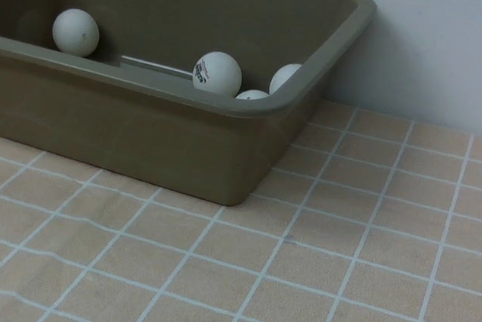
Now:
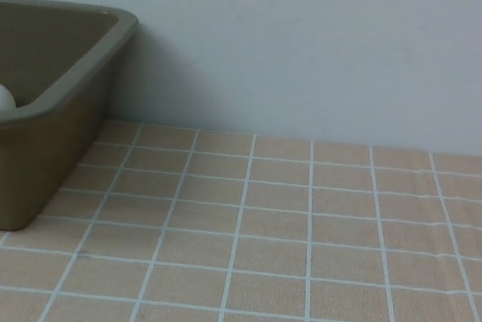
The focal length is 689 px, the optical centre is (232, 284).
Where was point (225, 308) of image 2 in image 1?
[423, 320]
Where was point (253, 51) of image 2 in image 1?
out of view
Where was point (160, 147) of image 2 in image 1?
[373, 136]
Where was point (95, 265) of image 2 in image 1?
[300, 253]
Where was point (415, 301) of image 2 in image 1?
out of view
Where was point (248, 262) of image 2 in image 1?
[452, 275]
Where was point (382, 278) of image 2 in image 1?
out of view
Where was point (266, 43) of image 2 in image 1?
out of view
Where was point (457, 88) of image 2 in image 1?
out of view
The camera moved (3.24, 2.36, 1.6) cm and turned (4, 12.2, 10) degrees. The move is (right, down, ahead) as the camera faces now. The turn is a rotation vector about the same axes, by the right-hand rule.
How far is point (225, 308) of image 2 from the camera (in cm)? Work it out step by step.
Match in image 1: (423, 320)
Lens distortion: small
Without the rotation = (423, 320) rotated by (-4, -12.2, -10) degrees = (280, 346)
Shift in x = 280 - 225 = 55 px
Pixels from centre = 280 - 232 = 48 px
Depth = (focal length · move right - pixels from centre · move ahead) / shift = (689 · 3.24 - 48 · 1.6) / 55 = (2232.36 - 76.8) / 55 = 2155.56 / 55 = 39.2 cm
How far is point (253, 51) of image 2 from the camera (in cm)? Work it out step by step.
Match in image 1: out of view, so can't triangulate
Depth ≈ 54.9 cm
